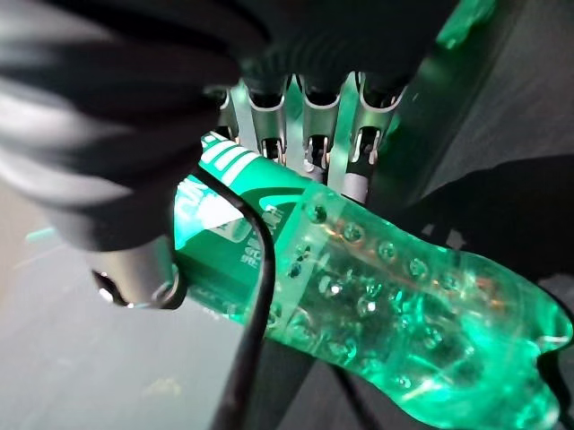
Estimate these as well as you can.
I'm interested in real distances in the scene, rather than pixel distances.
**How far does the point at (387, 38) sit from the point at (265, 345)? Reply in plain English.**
I'd say 21.8 centimeters.

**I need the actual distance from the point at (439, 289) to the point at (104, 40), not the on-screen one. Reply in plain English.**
13.3 centimeters or so.

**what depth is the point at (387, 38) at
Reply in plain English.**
It's roughly 7.4 centimeters from the lens.

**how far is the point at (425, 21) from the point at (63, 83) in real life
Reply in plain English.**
Looks like 8.1 centimeters.

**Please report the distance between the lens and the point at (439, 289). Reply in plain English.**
Its depth is about 11.9 centimeters.

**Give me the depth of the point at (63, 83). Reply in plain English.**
Roughly 4.3 centimeters.

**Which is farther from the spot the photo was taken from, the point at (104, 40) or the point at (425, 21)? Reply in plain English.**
The point at (425, 21), it's more distant.

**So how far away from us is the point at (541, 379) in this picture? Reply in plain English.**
Close to 11.9 centimeters.

